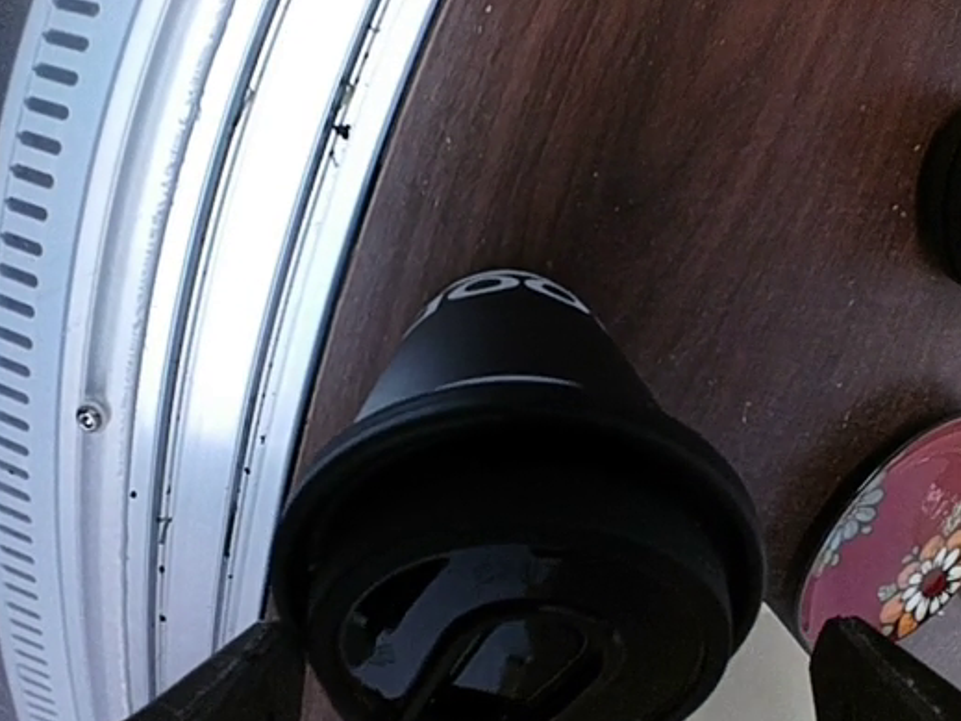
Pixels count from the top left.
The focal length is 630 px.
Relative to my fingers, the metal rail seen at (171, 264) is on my left.
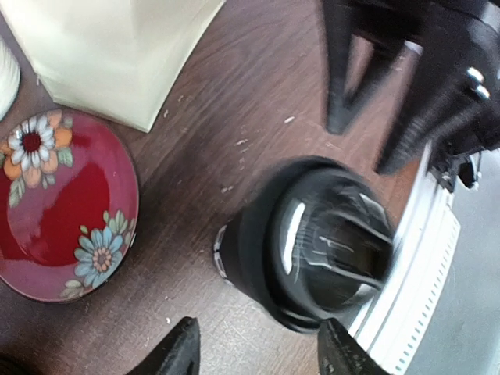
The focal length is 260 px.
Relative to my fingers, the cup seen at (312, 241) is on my right.
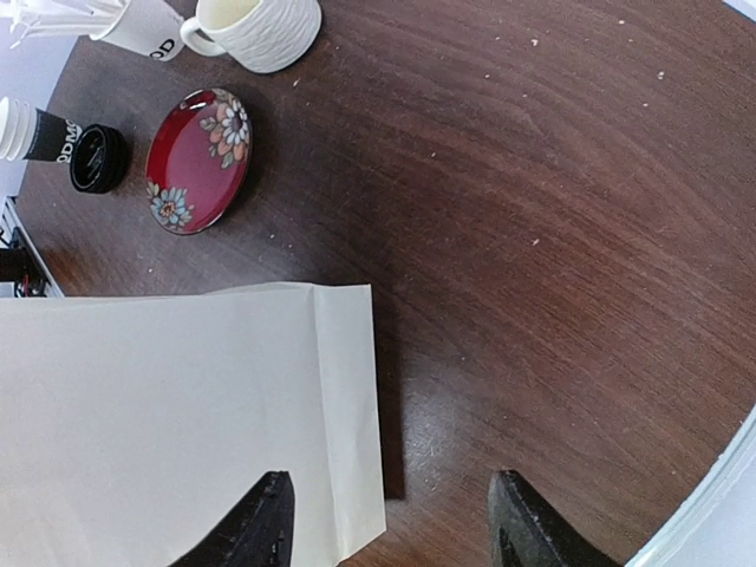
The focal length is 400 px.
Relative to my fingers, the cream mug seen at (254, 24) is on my left.
